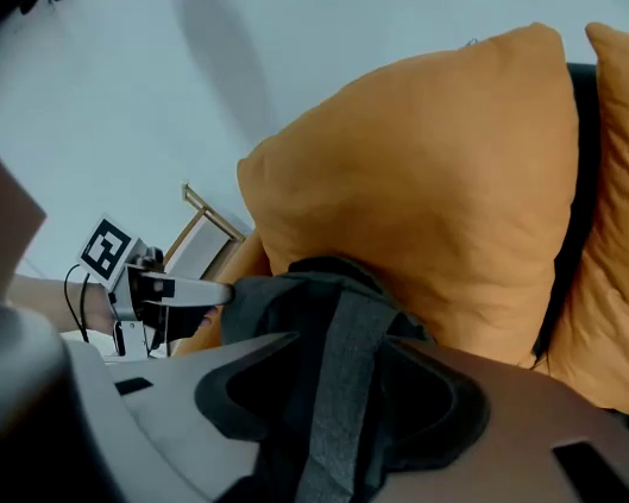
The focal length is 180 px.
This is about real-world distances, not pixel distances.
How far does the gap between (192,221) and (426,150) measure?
0.773 meters

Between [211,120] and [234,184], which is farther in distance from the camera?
[234,184]

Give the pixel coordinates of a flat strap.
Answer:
[339, 368]

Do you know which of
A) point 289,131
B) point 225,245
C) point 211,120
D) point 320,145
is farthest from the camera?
point 225,245

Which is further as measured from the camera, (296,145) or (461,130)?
(296,145)

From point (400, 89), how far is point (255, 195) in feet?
0.928

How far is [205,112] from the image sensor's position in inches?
17.18

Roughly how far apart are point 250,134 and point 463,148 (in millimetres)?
515

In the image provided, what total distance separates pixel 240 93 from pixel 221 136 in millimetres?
207

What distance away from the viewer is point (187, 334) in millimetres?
200

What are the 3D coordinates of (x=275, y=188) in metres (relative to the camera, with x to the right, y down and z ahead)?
(-0.059, -0.092, 0.258)

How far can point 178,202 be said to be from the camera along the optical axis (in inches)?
34.86

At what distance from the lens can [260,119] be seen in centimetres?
37.7

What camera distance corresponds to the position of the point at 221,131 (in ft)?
1.571

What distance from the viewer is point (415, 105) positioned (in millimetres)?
95

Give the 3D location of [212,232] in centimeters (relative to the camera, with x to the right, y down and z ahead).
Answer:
(-61.2, -11.0, 102.4)

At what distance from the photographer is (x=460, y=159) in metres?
0.091

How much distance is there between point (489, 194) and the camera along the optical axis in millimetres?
88
